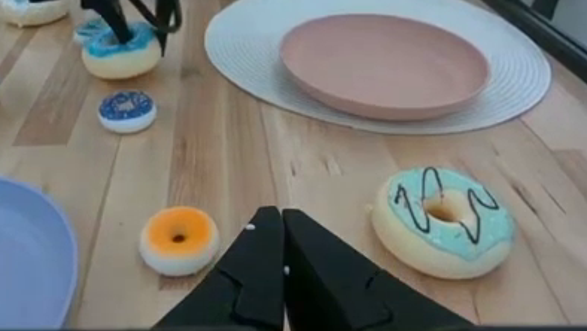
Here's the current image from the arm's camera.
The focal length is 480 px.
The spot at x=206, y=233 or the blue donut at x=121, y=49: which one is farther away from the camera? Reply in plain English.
The blue donut at x=121, y=49 sits farther back.

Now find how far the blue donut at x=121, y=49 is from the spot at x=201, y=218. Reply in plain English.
approx 8.9 in

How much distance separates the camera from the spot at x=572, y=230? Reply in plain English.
13.6 in or so.

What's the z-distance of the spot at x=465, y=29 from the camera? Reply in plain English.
23.1 in from the camera.

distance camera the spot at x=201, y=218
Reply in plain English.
Its depth is about 11.9 in.

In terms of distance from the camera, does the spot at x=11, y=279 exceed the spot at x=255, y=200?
No.

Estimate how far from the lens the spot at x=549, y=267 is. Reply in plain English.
I'd say 12.6 in.

